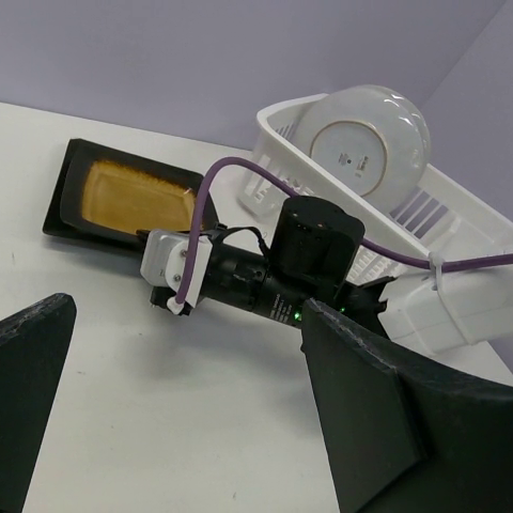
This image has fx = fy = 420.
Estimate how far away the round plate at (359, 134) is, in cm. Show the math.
Physical size ≈ 20.0 cm
Opposite edges: (318, 100), (419, 178)
Apparent size = √((419 − 318)² + (178 − 100)²) = 128 px
Depth = focal length × physical size / apparent size = 420 × 20.0 / 128 = 65.6 cm
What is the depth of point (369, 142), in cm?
64.2
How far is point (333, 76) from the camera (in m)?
0.760
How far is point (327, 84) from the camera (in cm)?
77.1
